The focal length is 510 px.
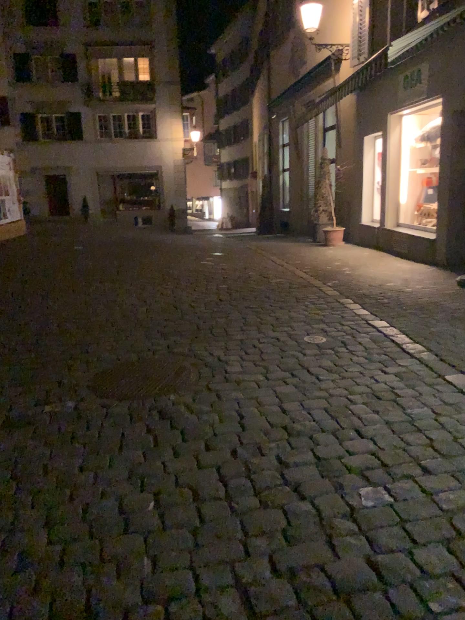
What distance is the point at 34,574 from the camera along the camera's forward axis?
1.83 meters

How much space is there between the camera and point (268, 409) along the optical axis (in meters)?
3.06

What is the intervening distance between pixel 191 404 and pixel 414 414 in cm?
130

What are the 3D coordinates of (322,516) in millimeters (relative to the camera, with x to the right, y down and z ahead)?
(370, 868, 2090)

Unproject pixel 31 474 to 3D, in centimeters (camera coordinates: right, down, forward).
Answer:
(-95, 82, 244)

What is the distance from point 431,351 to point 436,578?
234 centimetres

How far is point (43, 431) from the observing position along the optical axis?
9.31ft

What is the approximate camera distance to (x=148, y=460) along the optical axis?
2.56 m

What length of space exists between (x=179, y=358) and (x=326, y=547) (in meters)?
2.17

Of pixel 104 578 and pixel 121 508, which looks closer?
pixel 104 578

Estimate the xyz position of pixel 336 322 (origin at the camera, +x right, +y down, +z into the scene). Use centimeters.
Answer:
(98, 18, 475)

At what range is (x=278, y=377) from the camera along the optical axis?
352 centimetres

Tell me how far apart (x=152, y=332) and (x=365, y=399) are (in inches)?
82.8

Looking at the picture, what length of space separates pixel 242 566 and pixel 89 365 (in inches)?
88.8

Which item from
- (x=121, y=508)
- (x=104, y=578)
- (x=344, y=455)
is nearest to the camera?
(x=104, y=578)

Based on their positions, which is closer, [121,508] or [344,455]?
[121,508]

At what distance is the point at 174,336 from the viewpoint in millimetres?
4410

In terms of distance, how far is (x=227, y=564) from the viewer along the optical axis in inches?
73.7

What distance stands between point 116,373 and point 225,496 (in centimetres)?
161

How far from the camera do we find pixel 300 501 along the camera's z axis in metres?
2.19

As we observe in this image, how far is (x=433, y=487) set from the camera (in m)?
2.23

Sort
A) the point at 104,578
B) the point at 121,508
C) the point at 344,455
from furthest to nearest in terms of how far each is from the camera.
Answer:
the point at 344,455
the point at 121,508
the point at 104,578
